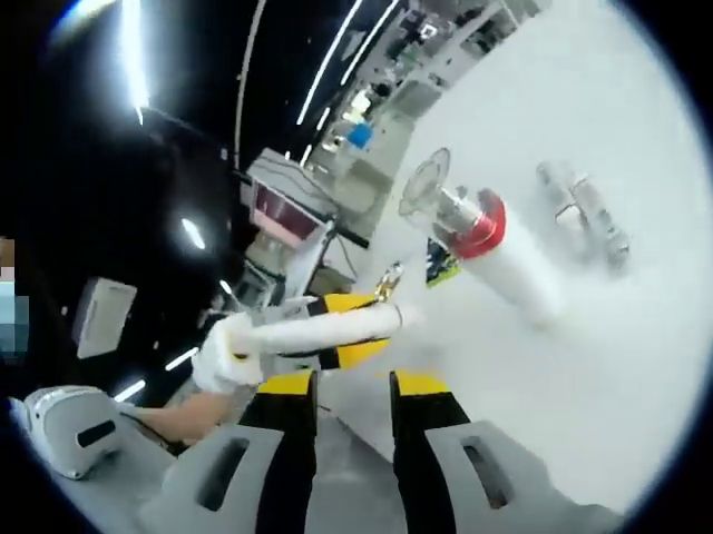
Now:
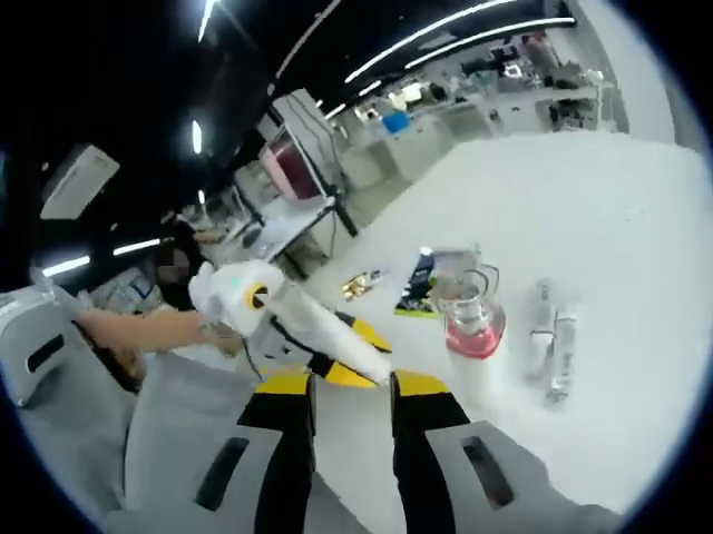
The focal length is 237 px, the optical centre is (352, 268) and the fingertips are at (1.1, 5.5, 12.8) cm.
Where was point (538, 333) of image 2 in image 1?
[561, 213]
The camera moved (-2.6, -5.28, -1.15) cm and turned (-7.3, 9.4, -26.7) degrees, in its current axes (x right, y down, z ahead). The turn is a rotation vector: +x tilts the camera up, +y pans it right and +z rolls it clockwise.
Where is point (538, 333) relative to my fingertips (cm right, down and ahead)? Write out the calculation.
Same point in image 1: (561, 213)
Lens distortion: too large to triangulate
Estimated depth ≈ 18.7 cm
Right of the camera ≈ 19.8 cm
Down from the camera ≈ 6.9 cm
Offset = (right, down, depth) - fingertips = (19.8, 6.9, 18.7) - (1.1, 5.5, 12.8) = (18.7, 1.4, 5.9) cm
Between the fingers? no
